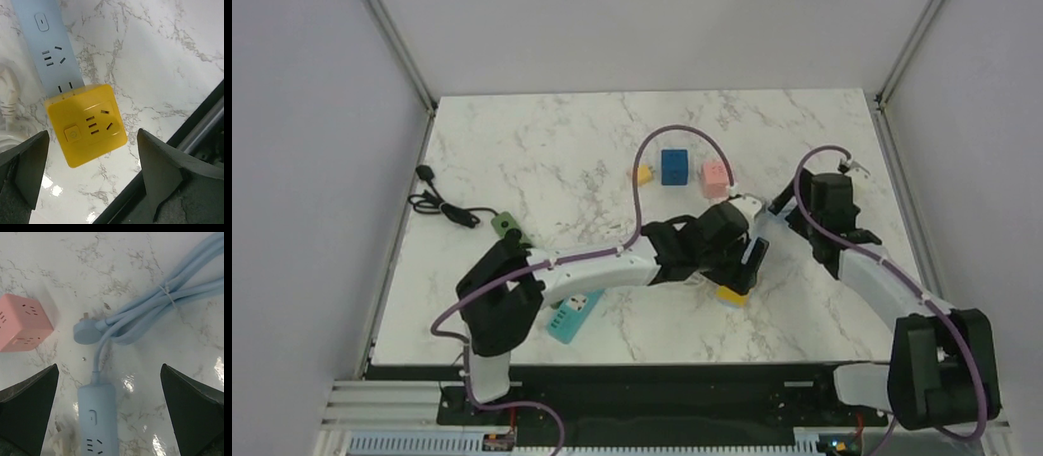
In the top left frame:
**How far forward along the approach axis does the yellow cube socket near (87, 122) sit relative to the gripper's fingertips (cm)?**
1.4

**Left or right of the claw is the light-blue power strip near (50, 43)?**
left

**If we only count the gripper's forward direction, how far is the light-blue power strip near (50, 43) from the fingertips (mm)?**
102

